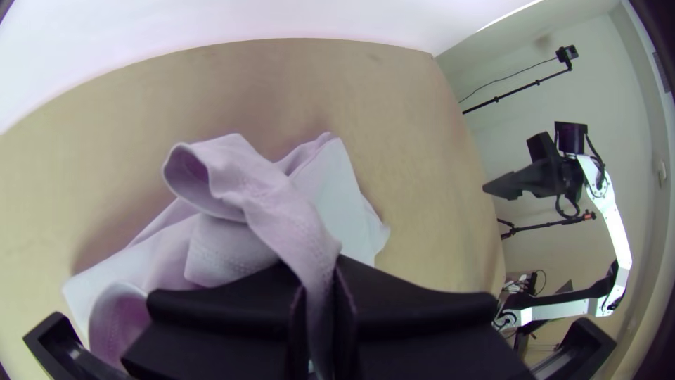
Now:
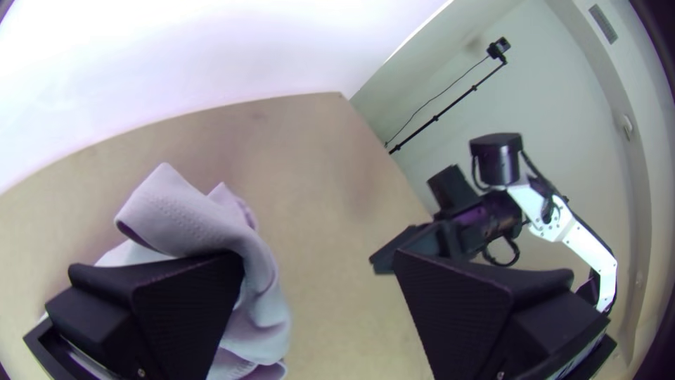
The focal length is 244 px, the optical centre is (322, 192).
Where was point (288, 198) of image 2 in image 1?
[398, 137]
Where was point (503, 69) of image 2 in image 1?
[567, 74]
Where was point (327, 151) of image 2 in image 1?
[424, 104]
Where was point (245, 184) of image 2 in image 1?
[366, 115]
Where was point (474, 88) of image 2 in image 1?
[538, 82]
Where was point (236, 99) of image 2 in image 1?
[353, 37]
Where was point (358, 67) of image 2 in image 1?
[449, 36]
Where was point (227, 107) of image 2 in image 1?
[347, 42]
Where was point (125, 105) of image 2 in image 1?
[260, 13]
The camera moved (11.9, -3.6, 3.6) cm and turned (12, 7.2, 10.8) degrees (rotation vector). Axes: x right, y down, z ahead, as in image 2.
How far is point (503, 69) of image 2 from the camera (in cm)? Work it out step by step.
Same point in image 1: (567, 74)
Lens distortion: too large to triangulate
Depth ≈ 112.6 cm
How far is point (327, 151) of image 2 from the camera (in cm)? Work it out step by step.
Same point in image 1: (424, 104)
Lens distortion: too large to triangulate
Depth ≈ 48.9 cm
